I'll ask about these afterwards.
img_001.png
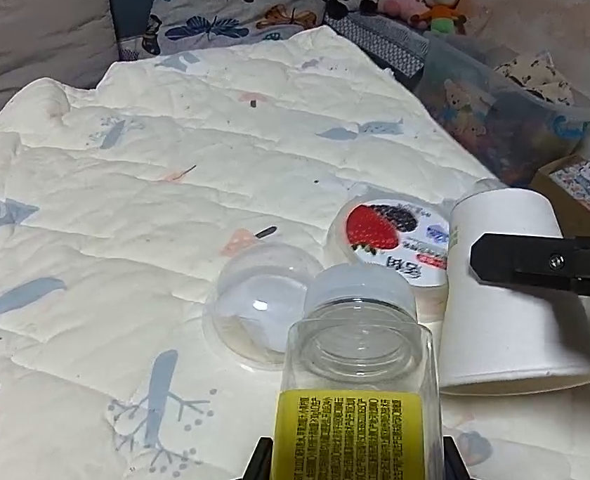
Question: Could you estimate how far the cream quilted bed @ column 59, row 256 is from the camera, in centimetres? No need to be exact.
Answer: 24 cm

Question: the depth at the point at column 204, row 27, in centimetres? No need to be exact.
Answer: 128 cm

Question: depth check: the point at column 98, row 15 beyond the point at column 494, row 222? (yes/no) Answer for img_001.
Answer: Yes

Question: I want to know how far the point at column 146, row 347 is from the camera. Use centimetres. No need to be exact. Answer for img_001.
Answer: 20 cm

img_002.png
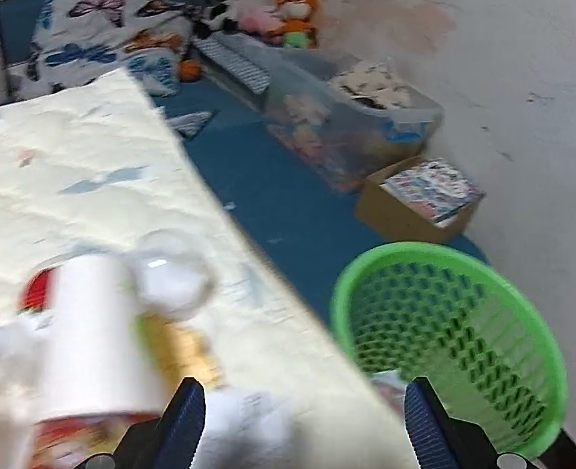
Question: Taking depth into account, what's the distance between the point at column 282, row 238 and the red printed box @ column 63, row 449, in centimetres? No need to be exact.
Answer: 72 cm

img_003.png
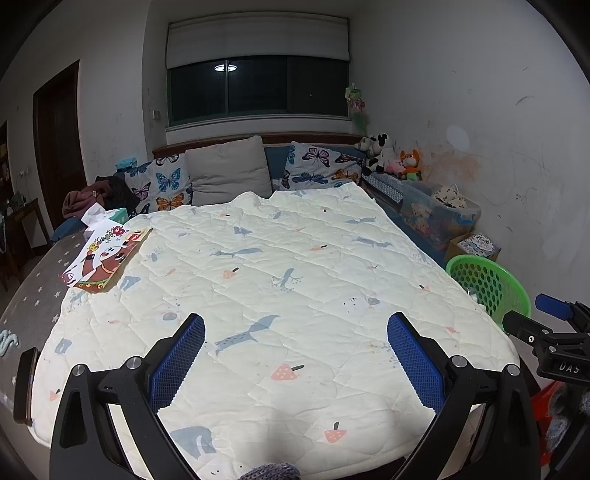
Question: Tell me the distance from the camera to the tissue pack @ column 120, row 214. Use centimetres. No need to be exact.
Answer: 56 cm

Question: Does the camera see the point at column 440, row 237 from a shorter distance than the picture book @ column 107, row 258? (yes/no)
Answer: No

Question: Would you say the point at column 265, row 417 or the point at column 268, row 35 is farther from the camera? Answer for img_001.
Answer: The point at column 268, row 35

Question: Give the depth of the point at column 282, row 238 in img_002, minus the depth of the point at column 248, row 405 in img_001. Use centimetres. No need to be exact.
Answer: 67 cm

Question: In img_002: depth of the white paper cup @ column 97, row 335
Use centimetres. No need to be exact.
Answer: 18 cm

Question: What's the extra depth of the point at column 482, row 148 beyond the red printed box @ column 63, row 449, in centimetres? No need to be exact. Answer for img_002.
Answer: 82 cm

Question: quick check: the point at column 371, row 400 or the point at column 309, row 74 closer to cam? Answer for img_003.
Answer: The point at column 371, row 400

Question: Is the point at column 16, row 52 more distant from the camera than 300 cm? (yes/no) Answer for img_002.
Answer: No

